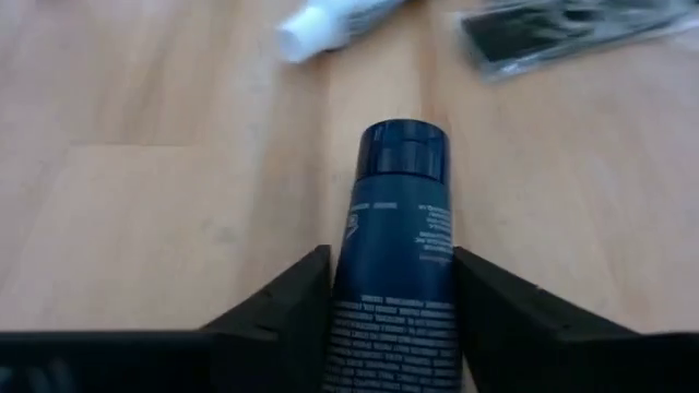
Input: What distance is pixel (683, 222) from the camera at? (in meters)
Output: 0.12m
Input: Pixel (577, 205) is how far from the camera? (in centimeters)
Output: 12cm
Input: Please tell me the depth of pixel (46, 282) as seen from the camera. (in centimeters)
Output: 10cm
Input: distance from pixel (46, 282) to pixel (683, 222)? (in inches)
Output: 8in
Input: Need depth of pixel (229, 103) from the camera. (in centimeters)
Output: 14cm
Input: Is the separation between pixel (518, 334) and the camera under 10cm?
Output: yes
